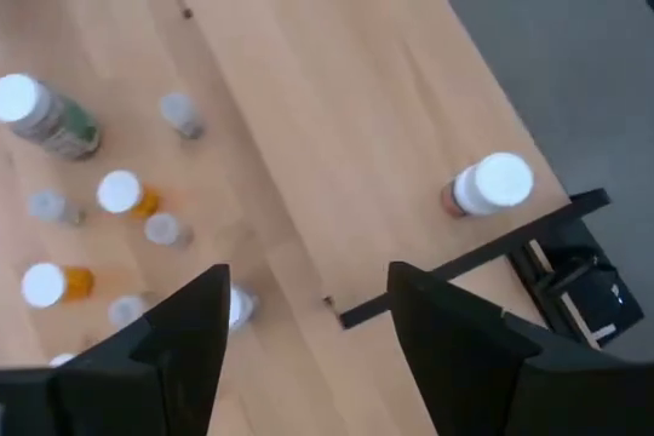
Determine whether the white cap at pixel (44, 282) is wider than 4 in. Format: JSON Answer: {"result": false}
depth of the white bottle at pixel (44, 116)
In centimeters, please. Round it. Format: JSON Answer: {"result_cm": 38}
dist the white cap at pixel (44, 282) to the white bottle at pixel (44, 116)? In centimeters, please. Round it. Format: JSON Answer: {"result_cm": 16}
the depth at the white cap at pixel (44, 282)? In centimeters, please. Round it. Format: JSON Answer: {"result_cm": 39}
